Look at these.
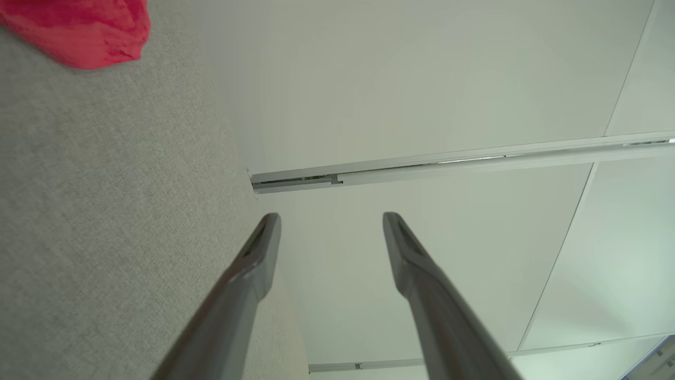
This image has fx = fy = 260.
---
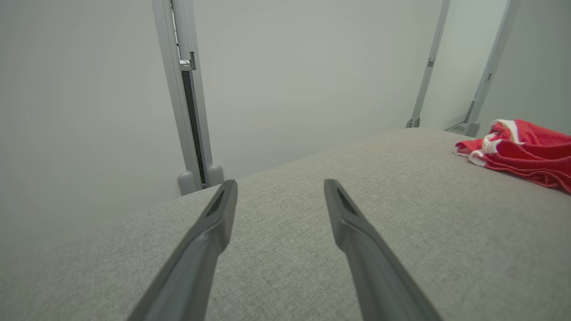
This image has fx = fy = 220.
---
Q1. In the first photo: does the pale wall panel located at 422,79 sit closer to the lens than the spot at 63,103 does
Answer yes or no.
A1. No.

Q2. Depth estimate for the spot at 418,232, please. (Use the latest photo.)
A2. ~18.4 centimetres.

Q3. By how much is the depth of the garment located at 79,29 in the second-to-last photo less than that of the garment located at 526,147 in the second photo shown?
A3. 16.3 centimetres.

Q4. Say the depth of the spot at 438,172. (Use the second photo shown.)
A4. ~28.7 centimetres.

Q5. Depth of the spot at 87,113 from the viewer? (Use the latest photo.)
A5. ~38.7 centimetres.

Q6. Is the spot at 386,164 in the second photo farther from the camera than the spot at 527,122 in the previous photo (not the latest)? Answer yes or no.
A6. No.

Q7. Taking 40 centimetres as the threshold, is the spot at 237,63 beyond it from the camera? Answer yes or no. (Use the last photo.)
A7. Yes.

